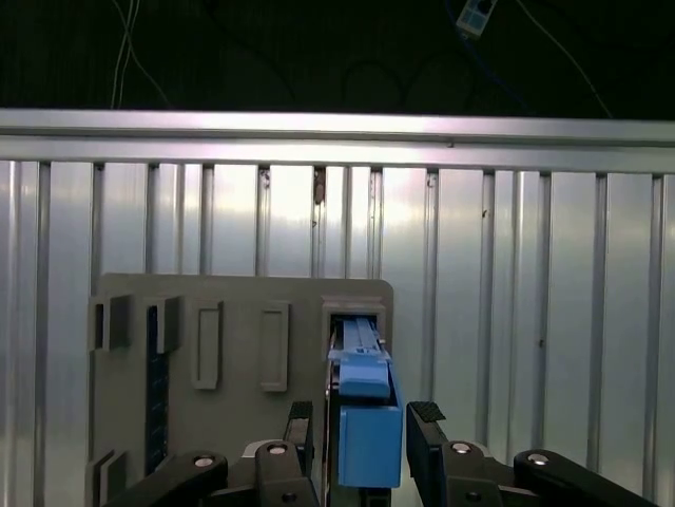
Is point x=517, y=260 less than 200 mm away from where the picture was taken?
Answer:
Nope
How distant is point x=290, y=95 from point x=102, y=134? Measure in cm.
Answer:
90.6 cm
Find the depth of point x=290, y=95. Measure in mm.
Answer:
1136 mm
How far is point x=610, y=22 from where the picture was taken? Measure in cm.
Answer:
112.3 cm
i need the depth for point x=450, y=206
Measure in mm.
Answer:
298 mm
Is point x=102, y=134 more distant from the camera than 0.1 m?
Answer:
Yep
